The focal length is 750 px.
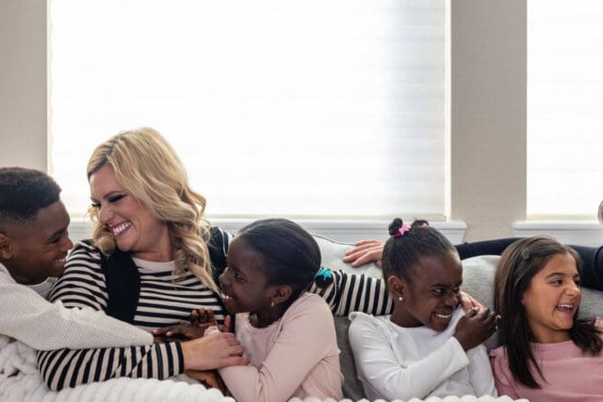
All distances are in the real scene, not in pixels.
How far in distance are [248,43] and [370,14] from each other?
474mm

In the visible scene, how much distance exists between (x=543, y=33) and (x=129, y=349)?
1973 millimetres

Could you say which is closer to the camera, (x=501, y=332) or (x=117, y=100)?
(x=501, y=332)

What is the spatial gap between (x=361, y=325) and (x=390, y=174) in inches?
40.5

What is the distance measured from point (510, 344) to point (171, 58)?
1678 millimetres

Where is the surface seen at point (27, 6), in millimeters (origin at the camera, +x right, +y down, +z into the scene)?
(-986, -702, 2780)

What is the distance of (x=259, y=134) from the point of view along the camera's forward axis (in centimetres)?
284

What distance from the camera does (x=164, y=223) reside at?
196 centimetres

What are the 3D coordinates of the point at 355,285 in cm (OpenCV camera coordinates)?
(14, 22, 197)

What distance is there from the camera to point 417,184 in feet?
9.18

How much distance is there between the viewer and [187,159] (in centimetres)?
285

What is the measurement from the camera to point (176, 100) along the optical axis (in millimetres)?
2850

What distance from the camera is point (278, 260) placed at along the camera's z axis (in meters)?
1.78

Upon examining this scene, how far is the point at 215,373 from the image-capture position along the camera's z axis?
172 cm

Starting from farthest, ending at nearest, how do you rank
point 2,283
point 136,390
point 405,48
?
point 405,48 > point 2,283 > point 136,390

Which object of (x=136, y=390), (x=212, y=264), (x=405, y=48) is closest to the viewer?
(x=136, y=390)

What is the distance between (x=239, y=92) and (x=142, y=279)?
1130 millimetres

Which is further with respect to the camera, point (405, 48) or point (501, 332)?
point (405, 48)

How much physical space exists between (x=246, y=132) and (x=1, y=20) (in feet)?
3.14

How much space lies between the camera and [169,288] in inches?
75.0

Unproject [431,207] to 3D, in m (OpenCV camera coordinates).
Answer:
(0.49, 0.02, 2.79)

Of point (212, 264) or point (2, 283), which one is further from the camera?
point (212, 264)

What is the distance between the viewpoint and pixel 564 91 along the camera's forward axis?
2.78 m
